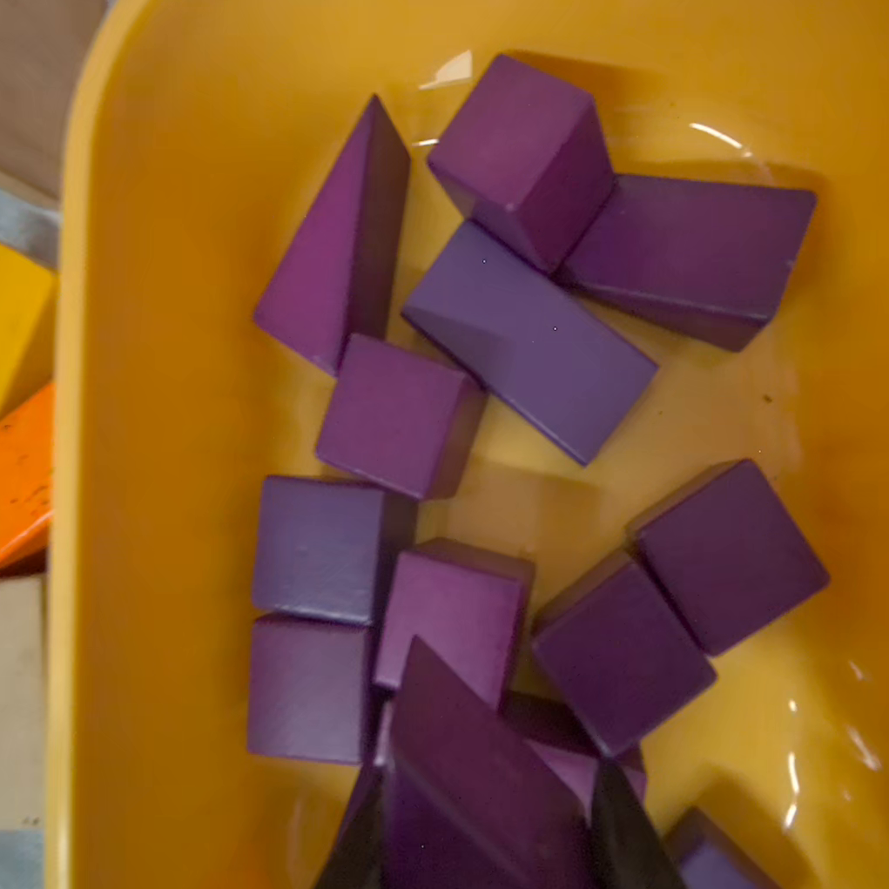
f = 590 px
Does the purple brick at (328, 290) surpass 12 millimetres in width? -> Yes.
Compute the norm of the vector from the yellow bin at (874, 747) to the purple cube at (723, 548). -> 49 millimetres.
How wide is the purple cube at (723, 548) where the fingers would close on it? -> 29 millimetres.
